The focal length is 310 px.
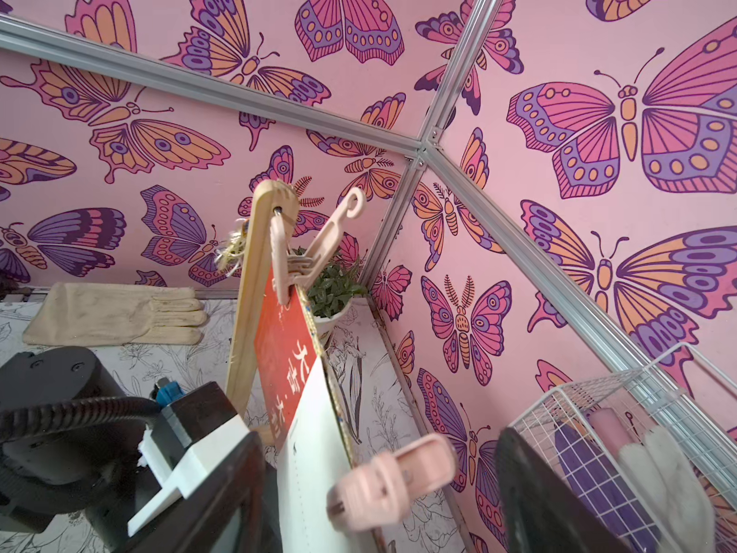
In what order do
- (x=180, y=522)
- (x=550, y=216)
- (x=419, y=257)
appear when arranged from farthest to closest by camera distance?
(x=419, y=257) > (x=550, y=216) > (x=180, y=522)

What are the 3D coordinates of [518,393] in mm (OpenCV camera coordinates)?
(234, 169, 478)

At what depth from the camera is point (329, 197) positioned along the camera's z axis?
691 mm

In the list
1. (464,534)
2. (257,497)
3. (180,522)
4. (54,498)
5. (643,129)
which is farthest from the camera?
(464,534)

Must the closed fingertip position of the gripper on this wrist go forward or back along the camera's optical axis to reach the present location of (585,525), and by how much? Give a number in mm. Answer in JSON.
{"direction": "back", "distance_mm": 36}

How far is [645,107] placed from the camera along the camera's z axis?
0.339 metres

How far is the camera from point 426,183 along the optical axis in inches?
26.96

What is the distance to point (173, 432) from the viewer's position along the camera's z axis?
0.527 ft

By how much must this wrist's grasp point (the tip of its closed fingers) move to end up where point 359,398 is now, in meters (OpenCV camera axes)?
(-0.021, 0.182, 0.543)

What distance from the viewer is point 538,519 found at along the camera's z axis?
0.238 ft

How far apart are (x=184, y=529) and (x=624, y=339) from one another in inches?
16.60

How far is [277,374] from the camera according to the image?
0.653ft

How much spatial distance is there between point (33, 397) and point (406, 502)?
22.6cm

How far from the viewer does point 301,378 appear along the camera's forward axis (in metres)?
0.161

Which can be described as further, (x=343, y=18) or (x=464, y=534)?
(x=464, y=534)

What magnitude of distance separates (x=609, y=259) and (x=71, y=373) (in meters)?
0.514

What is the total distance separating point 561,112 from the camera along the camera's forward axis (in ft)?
1.387

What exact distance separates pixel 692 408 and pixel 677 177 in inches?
8.56

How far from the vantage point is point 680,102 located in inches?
12.32

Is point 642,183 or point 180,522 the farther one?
point 642,183

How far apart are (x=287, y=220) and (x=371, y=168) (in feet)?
1.699

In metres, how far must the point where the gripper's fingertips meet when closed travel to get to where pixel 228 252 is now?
0.196

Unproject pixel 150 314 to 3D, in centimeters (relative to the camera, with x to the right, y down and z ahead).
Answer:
(-41.1, 6.6, 60.4)

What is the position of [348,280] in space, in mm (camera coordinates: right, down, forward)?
(-37, 6, 590)

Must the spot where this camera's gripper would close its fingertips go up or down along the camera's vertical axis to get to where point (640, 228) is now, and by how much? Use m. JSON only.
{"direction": "up", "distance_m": 0.100}

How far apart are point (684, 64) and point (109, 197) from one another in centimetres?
82.0

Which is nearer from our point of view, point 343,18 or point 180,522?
point 180,522
